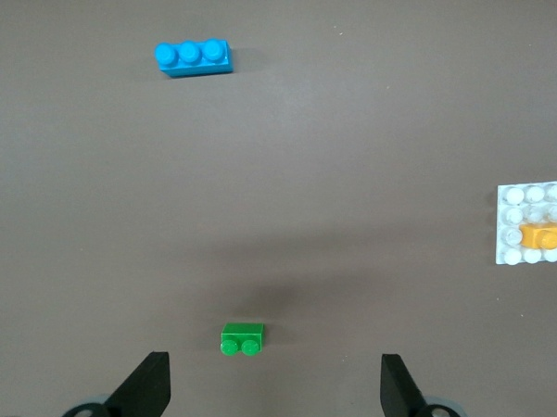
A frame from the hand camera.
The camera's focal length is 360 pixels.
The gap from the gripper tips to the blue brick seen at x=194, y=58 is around 16.9 in.
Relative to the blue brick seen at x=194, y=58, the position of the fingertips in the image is lower.
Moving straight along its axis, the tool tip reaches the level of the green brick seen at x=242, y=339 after 14.8 in.
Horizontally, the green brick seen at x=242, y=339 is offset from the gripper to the left.
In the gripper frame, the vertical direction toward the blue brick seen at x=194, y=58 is up.
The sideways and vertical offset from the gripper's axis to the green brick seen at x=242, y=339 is 3.1 in left and 5.7 in down.
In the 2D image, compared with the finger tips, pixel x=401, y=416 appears lower.
